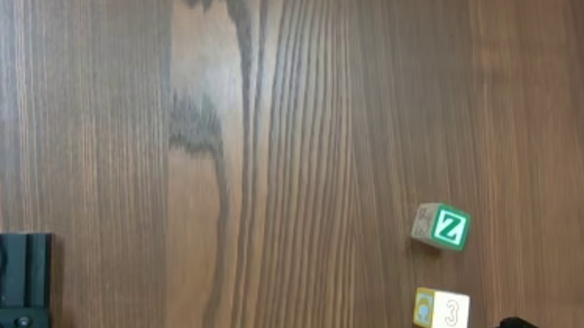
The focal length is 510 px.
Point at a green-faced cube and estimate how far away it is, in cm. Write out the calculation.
Pixel: (442, 221)
Endpoints: (434, 246), (448, 206)
Size in pixels = √((448 − 434)² + (246 − 206)²) = 42 px
True size ≈ 3.3 cm
Depth = focal length × true size ÷ size in pixels = 510 × 3.3 ÷ 42 = 40.1 cm
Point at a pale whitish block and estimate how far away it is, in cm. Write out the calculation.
Pixel: (442, 306)
Endpoints: (414, 306), (468, 315)
Size in pixels = √((468 − 414)² + (315 − 306)²) = 55 px
True size ≈ 4.1 cm
Depth = focal length × true size ÷ size in pixels = 510 × 4.1 ÷ 55 = 38.0 cm
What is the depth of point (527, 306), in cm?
43.7
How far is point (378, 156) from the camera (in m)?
0.429
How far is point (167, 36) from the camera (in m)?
0.409
